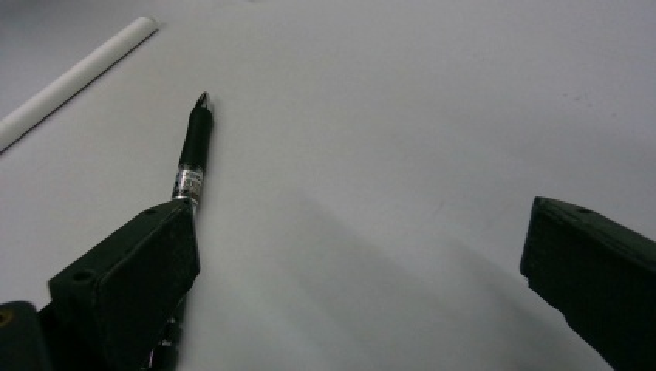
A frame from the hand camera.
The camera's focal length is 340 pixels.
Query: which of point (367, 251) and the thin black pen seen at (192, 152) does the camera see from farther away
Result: the thin black pen seen at (192, 152)
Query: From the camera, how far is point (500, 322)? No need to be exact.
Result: 0.11 m
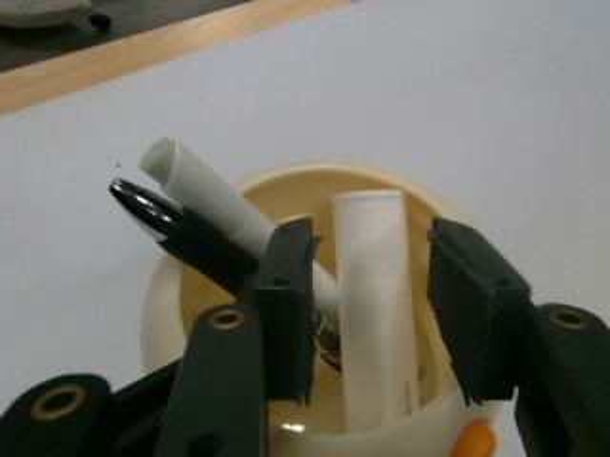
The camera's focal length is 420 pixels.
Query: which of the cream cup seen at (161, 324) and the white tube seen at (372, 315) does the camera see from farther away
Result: the white tube
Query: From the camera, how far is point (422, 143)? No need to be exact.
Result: 0.29 m
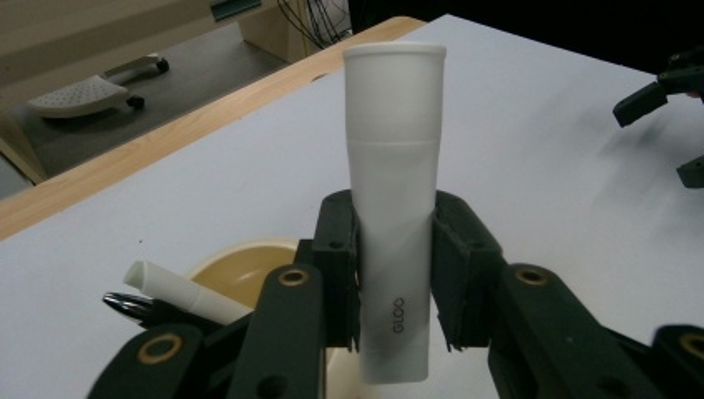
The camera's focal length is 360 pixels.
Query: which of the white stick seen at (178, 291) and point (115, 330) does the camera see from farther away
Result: point (115, 330)
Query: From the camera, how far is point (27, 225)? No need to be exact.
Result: 0.36 m
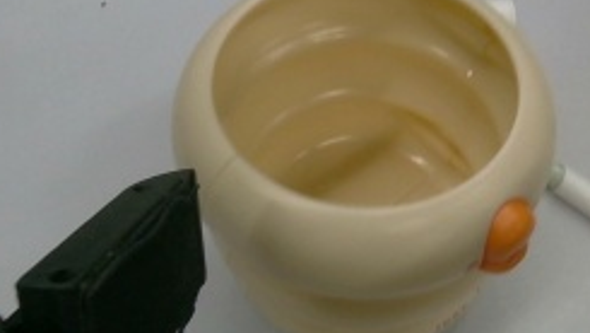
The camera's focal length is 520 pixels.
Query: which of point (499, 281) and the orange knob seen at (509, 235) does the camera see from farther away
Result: point (499, 281)
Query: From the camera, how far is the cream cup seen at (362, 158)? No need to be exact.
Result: 0.20 m
